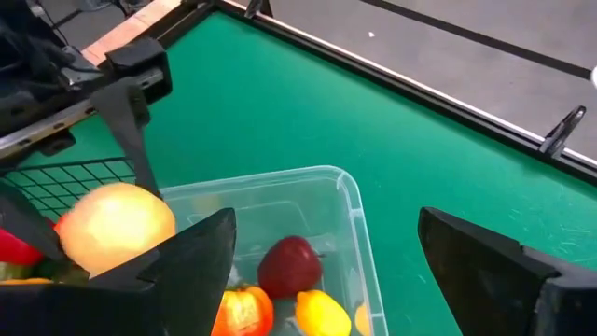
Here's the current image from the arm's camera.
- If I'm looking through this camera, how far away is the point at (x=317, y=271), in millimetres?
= 356
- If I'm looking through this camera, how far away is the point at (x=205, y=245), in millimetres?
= 80
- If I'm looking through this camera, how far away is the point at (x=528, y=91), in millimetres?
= 1495
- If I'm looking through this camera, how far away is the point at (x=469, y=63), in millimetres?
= 1631
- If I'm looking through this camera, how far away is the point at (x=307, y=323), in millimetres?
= 337
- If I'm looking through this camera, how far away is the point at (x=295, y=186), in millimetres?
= 308
